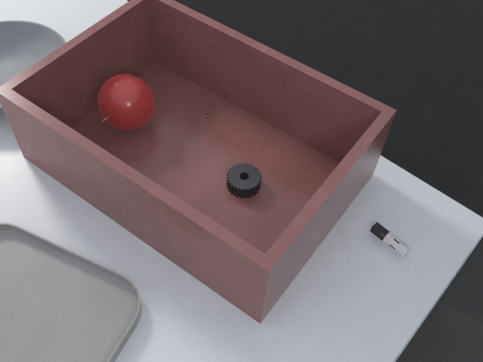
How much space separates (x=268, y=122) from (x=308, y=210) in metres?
0.254

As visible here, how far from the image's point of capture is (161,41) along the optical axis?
795 millimetres

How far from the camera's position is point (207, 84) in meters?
0.795

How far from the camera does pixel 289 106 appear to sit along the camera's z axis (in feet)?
2.357

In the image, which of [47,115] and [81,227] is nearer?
[47,115]

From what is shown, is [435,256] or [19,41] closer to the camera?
[435,256]

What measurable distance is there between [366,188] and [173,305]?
289 millimetres

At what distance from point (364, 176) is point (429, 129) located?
0.481 metres

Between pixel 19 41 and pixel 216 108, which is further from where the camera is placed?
pixel 19 41

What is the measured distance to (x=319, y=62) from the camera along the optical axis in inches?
46.64

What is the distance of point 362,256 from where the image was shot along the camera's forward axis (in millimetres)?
649

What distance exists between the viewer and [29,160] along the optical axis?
0.712 metres

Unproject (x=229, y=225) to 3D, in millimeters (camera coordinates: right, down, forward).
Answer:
(-14, 54, 665)

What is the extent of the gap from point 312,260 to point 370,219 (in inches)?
3.88

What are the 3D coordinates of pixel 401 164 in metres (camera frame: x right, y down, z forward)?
(0.351, -0.036, 1.205)

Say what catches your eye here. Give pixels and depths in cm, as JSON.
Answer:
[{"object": "gear", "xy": [244, 180], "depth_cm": 68.3}]

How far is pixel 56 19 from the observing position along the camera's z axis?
2.947 ft

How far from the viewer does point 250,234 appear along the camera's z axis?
658mm
